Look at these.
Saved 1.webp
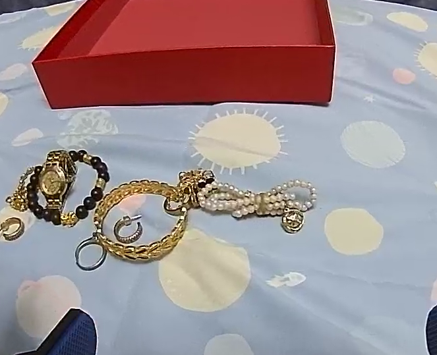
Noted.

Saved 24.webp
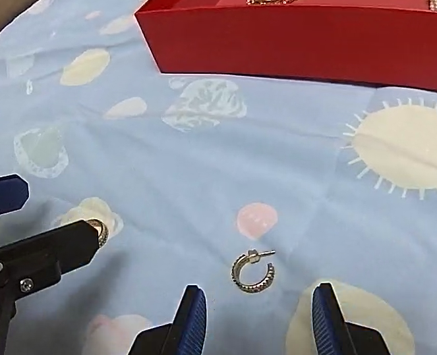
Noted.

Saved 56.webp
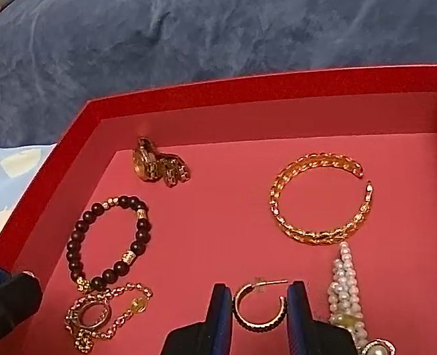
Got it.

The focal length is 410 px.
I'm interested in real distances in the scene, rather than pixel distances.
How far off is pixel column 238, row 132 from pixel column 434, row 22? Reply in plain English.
Taking depth into account, pixel column 434, row 22 and pixel column 238, row 132 are 43.4 cm apart.

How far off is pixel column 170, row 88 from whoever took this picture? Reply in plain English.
The z-distance from the camera to pixel column 170, row 88 is 25.5 cm.

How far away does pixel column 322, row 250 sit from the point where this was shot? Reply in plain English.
The range from the camera to pixel column 322, row 250 is 19.4 cm.

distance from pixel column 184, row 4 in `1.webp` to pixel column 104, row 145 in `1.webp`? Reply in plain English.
Taking depth into account, pixel column 184, row 4 in `1.webp` and pixel column 104, row 145 in `1.webp` are 24.4 cm apart.

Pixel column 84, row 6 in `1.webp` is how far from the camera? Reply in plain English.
The estimated depth of pixel column 84, row 6 in `1.webp` from the camera is 37.5 cm.

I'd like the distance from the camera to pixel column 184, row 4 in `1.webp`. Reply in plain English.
From the lens, pixel column 184, row 4 in `1.webp` is about 44.7 cm away.

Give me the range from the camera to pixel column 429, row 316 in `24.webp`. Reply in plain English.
Pixel column 429, row 316 in `24.webp` has a depth from the camera of 13.0 cm.

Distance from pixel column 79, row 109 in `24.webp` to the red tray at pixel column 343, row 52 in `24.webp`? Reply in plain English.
Measured in 3D, the distance from the red tray at pixel column 343, row 52 in `24.webp` to pixel column 79, row 109 in `24.webp` is 18.1 cm.

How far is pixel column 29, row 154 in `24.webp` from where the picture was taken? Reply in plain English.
Along the camera's viewing axis, pixel column 29, row 154 in `24.webp` is 25.9 cm out.

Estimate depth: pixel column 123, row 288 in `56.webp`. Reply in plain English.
Looking through the camera, pixel column 123, row 288 in `56.webp` is about 21.4 cm away.

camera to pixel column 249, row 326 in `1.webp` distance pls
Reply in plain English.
Seen from the camera, pixel column 249, row 326 in `1.webp` lies at a depth of 18.9 cm.

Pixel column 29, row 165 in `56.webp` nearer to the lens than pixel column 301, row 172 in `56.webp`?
No

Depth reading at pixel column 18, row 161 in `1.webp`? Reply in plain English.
In camera coordinates, pixel column 18, row 161 in `1.webp` has a depth of 29.1 cm.

